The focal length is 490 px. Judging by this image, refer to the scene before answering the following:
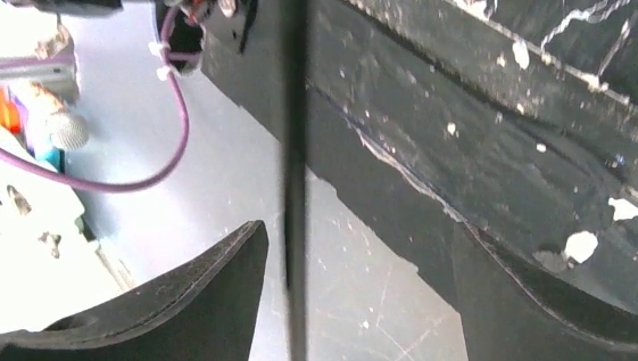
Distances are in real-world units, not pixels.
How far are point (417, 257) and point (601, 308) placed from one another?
229 millimetres

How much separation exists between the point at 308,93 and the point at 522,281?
27.3cm

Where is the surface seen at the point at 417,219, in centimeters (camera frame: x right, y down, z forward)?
(6.2, 2.4, 30.1)

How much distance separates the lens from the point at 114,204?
71.0 centimetres

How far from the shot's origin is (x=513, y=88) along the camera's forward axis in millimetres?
239

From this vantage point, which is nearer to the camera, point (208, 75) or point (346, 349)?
point (346, 349)

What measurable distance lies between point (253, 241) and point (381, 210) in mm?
202

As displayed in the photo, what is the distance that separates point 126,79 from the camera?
57.8cm

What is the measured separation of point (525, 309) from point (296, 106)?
11.70 inches

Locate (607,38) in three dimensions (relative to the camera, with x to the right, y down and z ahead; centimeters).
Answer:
(12.4, -6.1, 19.7)

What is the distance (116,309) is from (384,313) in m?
0.280

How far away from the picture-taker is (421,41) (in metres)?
0.273

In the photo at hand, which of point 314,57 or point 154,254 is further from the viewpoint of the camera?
point 154,254

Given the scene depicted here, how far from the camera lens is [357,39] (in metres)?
0.308

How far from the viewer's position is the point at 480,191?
0.871 feet

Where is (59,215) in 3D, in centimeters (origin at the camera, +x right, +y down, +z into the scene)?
(-37.5, 5.1, 75.2)

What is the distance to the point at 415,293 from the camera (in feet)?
1.039

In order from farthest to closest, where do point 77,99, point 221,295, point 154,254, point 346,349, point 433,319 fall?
point 77,99 → point 154,254 → point 346,349 → point 433,319 → point 221,295

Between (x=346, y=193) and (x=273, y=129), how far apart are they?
8.6 centimetres

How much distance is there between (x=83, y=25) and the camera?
2.087ft

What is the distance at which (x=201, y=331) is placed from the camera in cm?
9.2

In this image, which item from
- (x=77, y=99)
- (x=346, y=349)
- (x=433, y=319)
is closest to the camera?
(x=433, y=319)

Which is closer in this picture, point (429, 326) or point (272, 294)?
point (429, 326)
